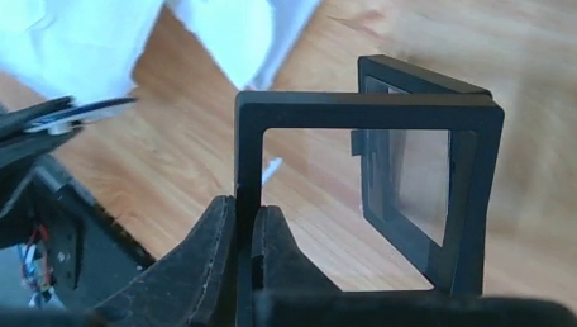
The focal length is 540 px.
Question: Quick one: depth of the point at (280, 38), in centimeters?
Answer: 24.9 cm.

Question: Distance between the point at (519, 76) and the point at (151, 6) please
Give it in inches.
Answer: 7.4 in.

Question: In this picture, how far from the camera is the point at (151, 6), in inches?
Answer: 11.1 in.

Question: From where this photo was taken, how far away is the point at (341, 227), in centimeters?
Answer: 25.5 cm.

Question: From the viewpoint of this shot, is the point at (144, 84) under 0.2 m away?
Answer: No.

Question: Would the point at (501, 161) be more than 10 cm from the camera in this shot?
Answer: Yes.

